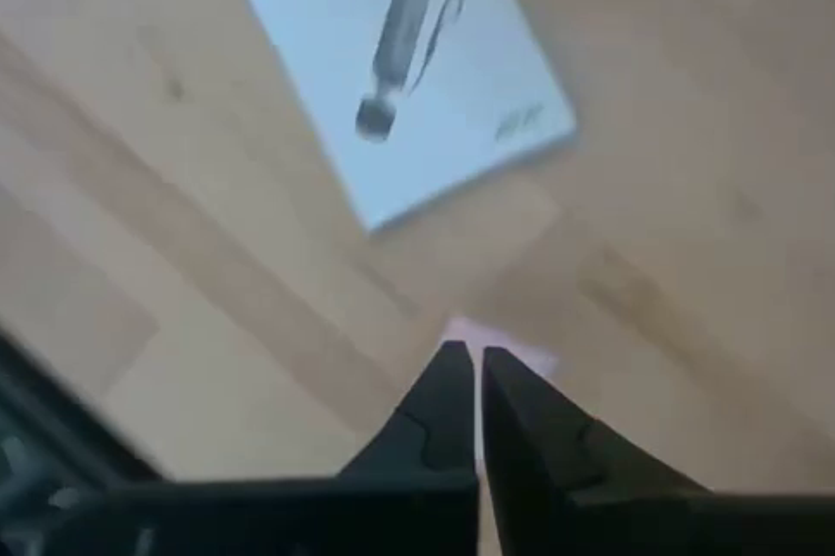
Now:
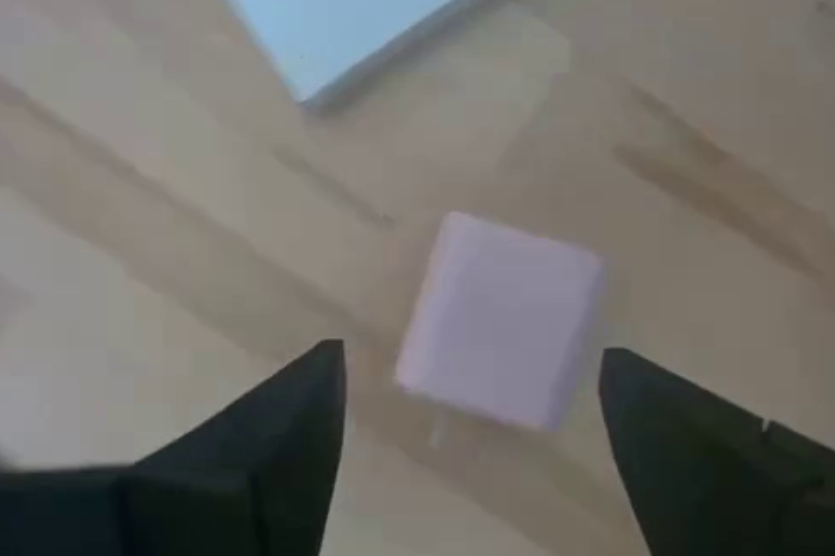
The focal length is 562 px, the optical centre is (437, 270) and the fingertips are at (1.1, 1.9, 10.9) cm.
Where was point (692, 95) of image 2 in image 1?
[642, 252]
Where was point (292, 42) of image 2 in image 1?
[367, 194]
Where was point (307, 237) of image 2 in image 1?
[358, 316]
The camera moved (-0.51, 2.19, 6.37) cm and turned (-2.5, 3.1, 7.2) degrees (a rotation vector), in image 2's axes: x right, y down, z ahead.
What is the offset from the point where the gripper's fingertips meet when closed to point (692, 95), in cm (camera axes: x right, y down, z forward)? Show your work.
In image 1: (642, 252)
Lens distortion: small
With the camera's turn undone = (642, 252) rotated by (2.5, -3.1, -7.2) degrees = (604, 205)
Disparity in y = 205 - 95 = 110 px
Pixels from centre = 205 - 270 = -65 px
Depth = (focal length * move down - pixels from centre * move ahead) / disparity = (562 * 2.19 - (-65) * 6.37) / 110 = (1230.78 - (-414.05)) / 110 = 1644.83 / 110 = 15.0 cm
Right of the camera = (x - centre x) * depth / focal length = (692 - 437) * 15.0 / 562 = 6.8 cm
Down from the camera = (y - centre y) * depth / focal length = (95 - 270) * 15.0 / 562 = -4.7 cm
Offset = (right, down, depth) - fingertips = (6.8, -4.7, 15.0) - (1.1, 1.9, 10.9) = (5.7, -6.6, 4.1) cm
Between the fingers? no
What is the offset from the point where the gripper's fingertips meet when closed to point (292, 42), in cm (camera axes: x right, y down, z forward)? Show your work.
In image 1: (367, 194)
Lens distortion: small
With the camera's turn undone = (367, 194) rotated by (2.5, -3.1, -7.2) degrees = (325, 180)
Disparity in y = 180 - 42 = 138 px
Pixels from centre = 180 - 270 = -90 px
Depth = (focal length * move down - pixels from centre * move ahead) / disparity = (562 * 2.19 - (-90) * 6.37) / 138 = (1230.78 - (-573.3)) / 138 = 1804.08 / 138 = 13.1 cm
Right of the camera = (x - centre x) * depth / focal length = (292 - 437) * 13.1 / 562 = -3.4 cm
Down from the camera = (y - centre y) * depth / focal length = (42 - 270) * 13.1 / 562 = -5.3 cm
Offset = (right, down, depth) - fingertips = (-3.4, -5.3, 13.1) - (1.1, 1.9, 10.9) = (-4.5, -7.2, 2.2) cm
Between the fingers? no
